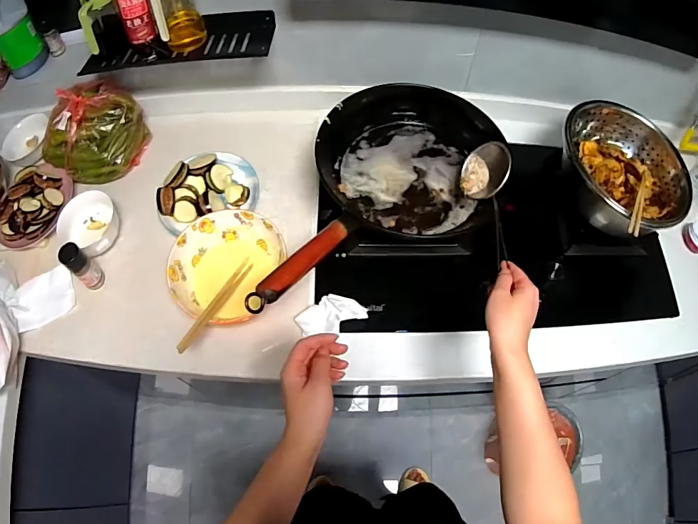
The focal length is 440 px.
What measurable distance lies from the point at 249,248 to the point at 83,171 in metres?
0.424

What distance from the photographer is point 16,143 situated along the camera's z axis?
2.899 ft

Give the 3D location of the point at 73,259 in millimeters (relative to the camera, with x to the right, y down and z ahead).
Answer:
(-488, 1, 670)

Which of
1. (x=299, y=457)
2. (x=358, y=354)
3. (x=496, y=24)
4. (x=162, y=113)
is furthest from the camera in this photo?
(x=162, y=113)

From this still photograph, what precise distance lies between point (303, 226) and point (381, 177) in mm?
176

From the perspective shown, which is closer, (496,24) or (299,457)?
(299,457)

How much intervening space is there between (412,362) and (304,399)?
31.2 cm

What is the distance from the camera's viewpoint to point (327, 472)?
4.358 feet

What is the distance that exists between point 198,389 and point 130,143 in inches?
36.74

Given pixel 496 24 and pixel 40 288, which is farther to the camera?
pixel 496 24

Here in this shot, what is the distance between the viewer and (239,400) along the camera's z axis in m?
1.458

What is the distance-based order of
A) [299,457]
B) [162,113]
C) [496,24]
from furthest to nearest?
[162,113] → [496,24] → [299,457]

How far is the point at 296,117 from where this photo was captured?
0.939 m

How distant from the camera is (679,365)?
125.7 centimetres

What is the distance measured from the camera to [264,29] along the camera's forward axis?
0.756m

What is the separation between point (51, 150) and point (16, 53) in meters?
0.337

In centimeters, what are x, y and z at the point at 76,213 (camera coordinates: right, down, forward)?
(-56.7, -9.5, 78.8)

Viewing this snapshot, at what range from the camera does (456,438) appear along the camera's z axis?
1.374 metres

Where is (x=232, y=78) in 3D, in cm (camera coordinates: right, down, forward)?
(-26.0, -41.0, 90.2)

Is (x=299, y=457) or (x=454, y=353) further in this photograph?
(x=454, y=353)

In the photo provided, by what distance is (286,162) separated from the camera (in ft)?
2.906

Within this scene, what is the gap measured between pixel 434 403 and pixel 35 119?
59.17 inches

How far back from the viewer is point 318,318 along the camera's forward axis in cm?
72.2
